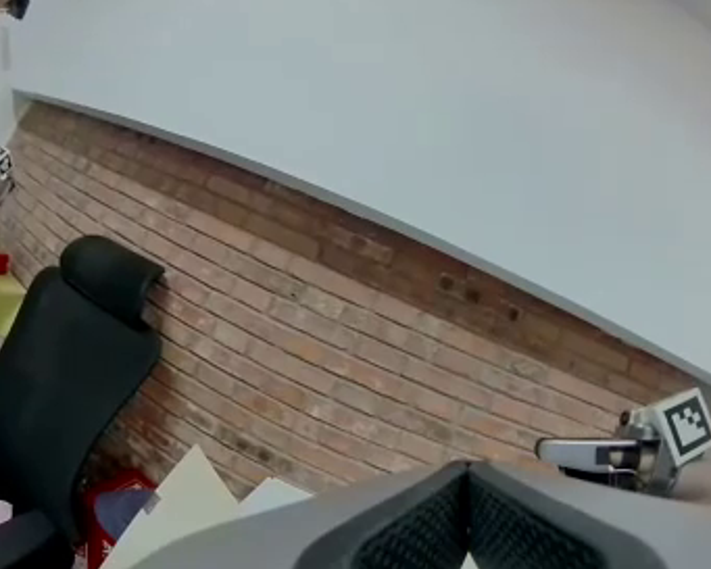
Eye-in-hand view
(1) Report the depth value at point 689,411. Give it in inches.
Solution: 7.2 inches
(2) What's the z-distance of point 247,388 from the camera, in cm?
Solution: 81.2 centimetres
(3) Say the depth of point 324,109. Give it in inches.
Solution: 30.0 inches
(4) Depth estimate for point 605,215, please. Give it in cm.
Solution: 59.6 centimetres
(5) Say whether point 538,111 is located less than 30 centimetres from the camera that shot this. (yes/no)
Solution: no
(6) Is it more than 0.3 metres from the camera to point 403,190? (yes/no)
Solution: yes
